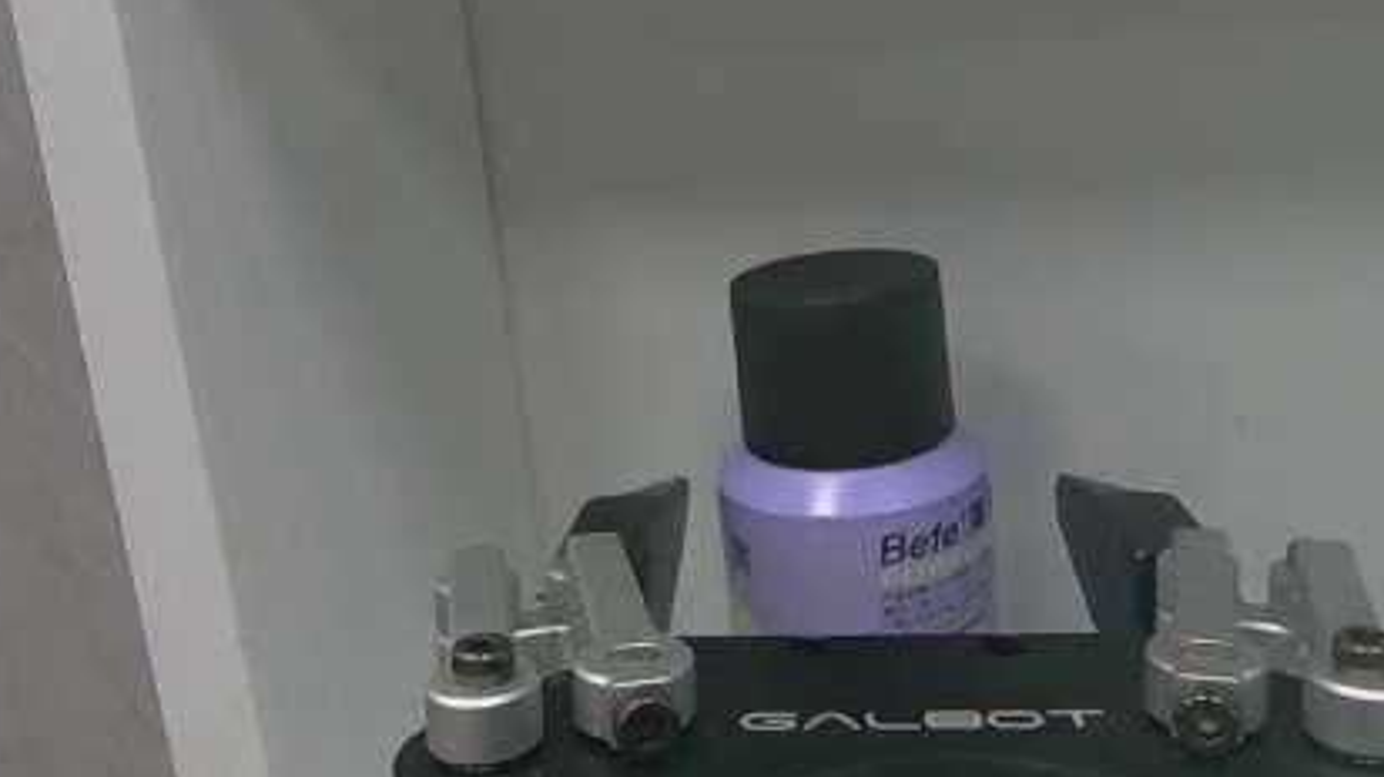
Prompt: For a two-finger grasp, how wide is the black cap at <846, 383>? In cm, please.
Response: approx. 3 centimeters

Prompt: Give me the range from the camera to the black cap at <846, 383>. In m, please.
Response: approx. 0.19 meters

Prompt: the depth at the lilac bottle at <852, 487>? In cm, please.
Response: approx. 19 centimeters

